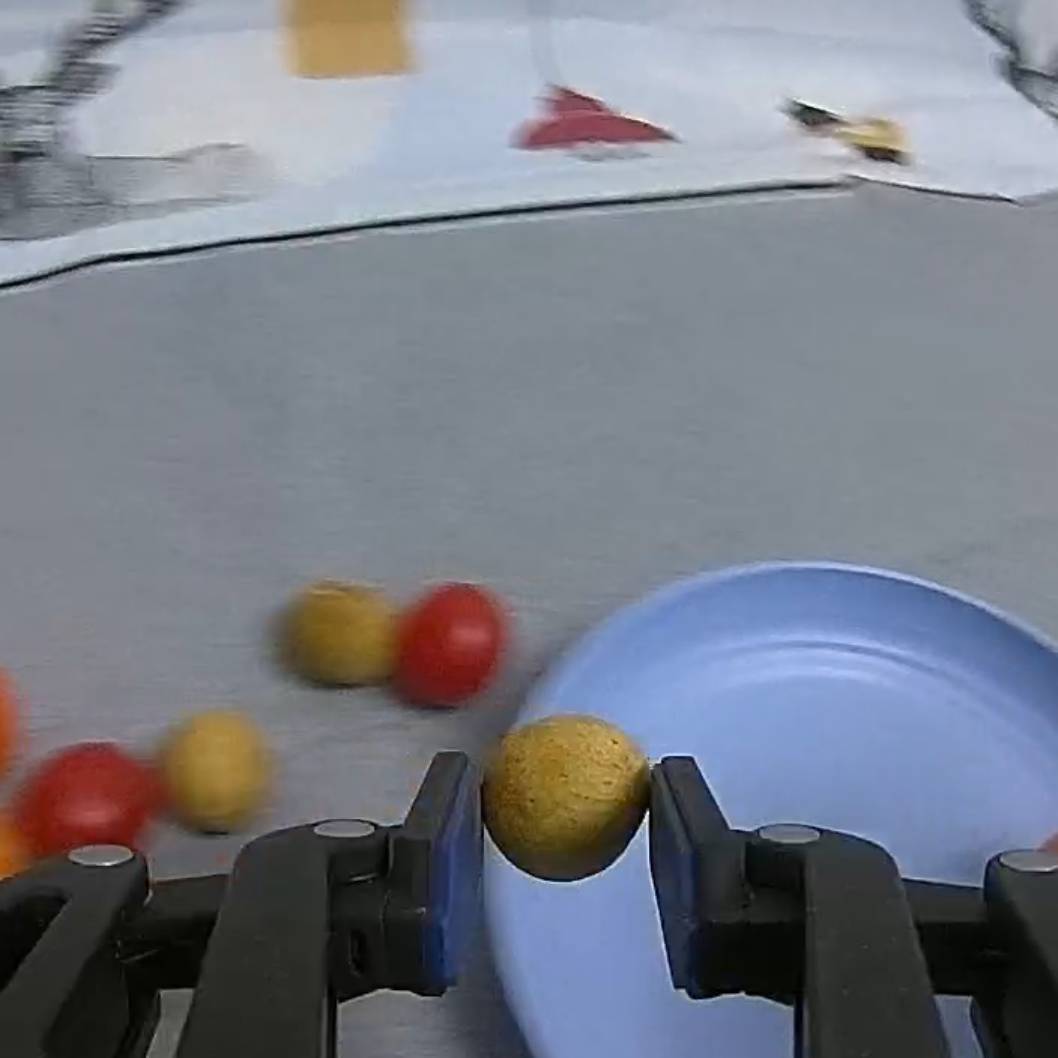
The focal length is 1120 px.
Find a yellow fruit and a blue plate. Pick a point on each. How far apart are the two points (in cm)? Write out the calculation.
Yellow fruit: at (565, 797), depth: about 13.6 cm
Blue plate: at (843, 696), depth: about 31.4 cm
Gap in the image plane: about 8.1 cm
Depth gap = 31.4 - 13.6 = 17.8 cm
Total distance = sqrt(gap in the image plane^2 + depth gap^2) = sqrt(8.1^2 + 17.8^2) = 19.6 cm
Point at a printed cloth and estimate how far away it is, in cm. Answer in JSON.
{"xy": [453, 5], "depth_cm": 52.1}
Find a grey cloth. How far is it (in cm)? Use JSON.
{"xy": [753, 411], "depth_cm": 40.2}
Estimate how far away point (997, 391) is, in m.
0.442
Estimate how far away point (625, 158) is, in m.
0.507
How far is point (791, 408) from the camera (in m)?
0.408
